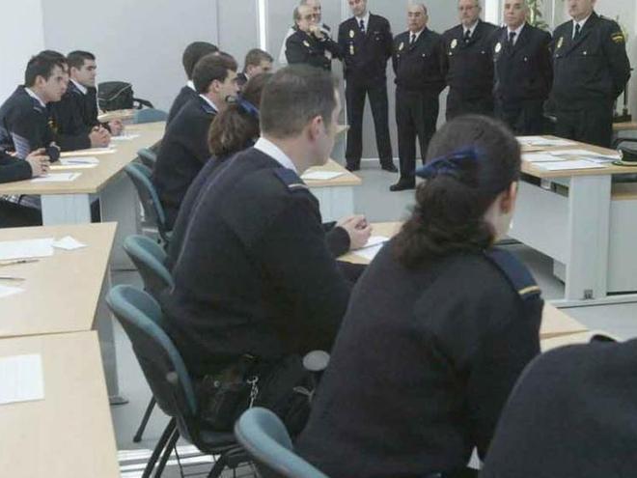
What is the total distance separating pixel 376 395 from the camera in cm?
148

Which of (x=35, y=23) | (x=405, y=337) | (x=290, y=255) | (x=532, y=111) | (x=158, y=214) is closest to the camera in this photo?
(x=405, y=337)

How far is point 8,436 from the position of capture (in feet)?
5.19

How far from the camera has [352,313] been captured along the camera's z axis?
1554 mm

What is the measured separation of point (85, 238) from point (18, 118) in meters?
2.49

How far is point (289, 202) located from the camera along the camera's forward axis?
2106mm

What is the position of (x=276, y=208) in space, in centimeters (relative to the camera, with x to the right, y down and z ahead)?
(-10, -8, 210)

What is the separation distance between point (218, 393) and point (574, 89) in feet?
16.3

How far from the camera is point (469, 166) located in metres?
1.56

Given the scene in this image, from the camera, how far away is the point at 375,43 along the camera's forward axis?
8850 millimetres

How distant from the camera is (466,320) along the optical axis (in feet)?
4.72

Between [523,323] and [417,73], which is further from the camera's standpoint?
[417,73]

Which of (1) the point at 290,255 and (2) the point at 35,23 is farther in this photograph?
(2) the point at 35,23

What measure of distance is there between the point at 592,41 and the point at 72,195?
3.94 metres

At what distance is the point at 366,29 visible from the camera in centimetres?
888

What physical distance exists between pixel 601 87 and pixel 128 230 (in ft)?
11.6

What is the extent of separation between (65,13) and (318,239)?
806 cm

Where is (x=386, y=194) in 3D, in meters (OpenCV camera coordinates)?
(0.62, -0.41, 7.93)

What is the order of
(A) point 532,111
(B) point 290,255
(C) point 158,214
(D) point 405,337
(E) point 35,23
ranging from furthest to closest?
(E) point 35,23 → (A) point 532,111 → (C) point 158,214 → (B) point 290,255 → (D) point 405,337

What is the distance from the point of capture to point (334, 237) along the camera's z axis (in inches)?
114

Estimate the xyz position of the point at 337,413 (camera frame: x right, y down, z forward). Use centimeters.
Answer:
(3, 31, 154)

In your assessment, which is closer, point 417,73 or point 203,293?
point 203,293

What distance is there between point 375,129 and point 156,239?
4.88m
